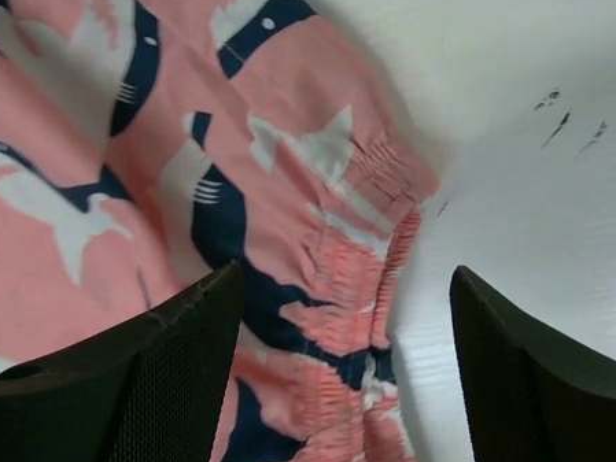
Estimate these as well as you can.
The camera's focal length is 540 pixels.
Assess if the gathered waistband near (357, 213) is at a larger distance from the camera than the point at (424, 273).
no
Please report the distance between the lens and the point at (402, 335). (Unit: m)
about 0.241 meters
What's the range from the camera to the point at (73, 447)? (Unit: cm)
about 6.9 centimeters
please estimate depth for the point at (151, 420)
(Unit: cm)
about 9.3 centimeters
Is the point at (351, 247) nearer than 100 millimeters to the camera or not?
no
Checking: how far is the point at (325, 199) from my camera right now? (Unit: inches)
about 7.7 inches
